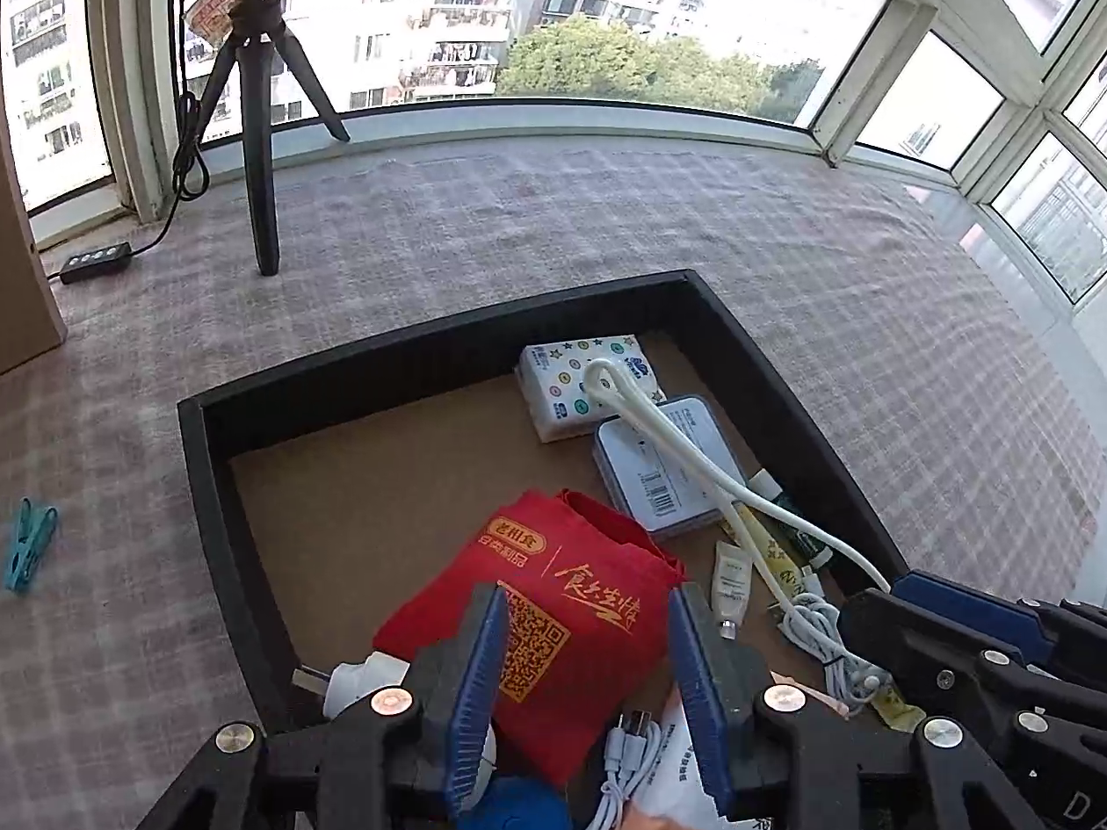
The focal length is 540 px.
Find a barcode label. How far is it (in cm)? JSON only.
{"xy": [653, 483], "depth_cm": 27.6}
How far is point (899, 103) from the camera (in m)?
0.72
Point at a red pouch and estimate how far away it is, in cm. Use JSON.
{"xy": [585, 579], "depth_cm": 22.3}
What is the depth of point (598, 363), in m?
0.29
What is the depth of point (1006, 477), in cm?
44.9
